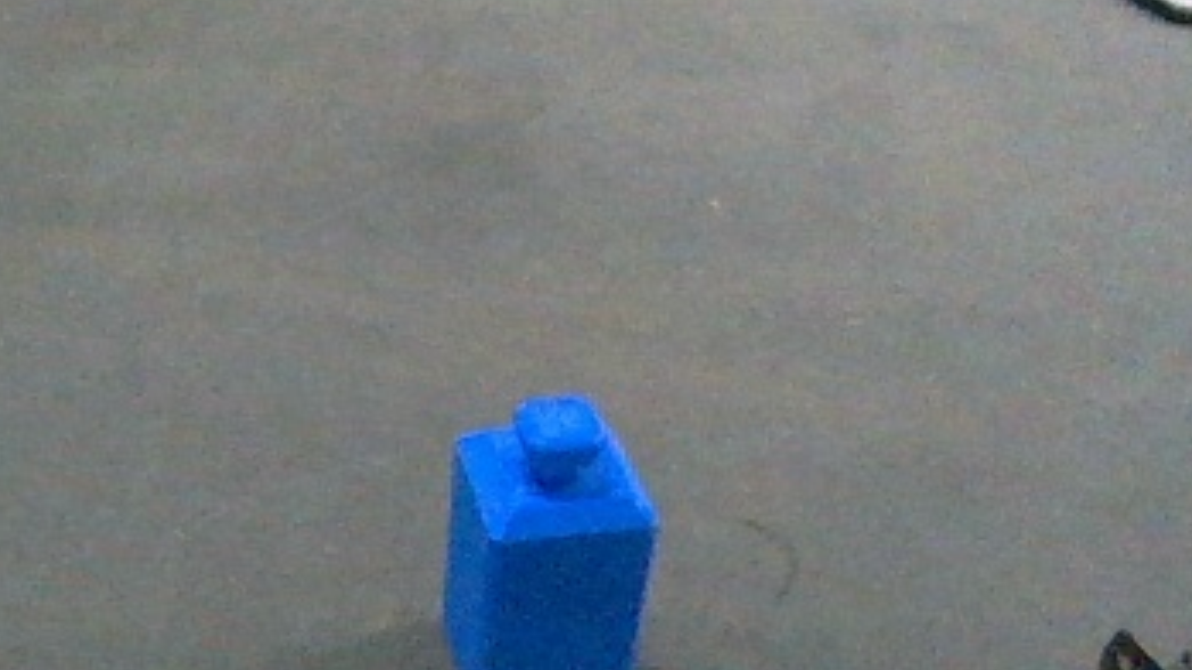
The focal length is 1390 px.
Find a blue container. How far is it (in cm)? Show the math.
Pixel: (551, 514)
Edge pixels: (449, 560), (650, 560)
Size in the image = 650 - 449 = 201 px
Real size: about 5.7 cm
Depth = focal length * real size / size in the image = 1390 * 5.7 / 201 = 39.4 cm
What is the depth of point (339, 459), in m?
0.498
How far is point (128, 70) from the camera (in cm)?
83.7
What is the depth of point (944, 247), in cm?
67.2
